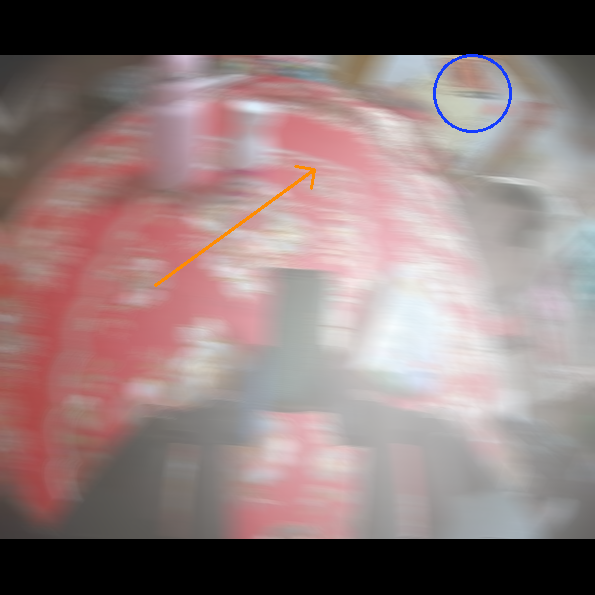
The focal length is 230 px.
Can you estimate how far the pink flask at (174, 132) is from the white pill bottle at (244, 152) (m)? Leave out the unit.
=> 0.076
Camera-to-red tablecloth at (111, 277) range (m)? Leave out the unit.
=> 0.159
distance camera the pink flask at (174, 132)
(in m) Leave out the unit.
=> 0.155
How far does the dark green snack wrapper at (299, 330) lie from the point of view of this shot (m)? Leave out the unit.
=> 0.112
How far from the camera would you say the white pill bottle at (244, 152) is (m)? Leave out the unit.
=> 0.182
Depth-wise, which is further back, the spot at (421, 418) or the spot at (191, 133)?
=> spot at (191, 133)
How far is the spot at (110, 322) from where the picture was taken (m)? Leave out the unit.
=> 0.144
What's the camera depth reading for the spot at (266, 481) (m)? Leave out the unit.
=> 0.128
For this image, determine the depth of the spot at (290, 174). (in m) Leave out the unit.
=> 0.284
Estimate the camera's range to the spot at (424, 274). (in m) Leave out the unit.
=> 0.271
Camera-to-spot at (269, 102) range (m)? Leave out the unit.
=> 0.432
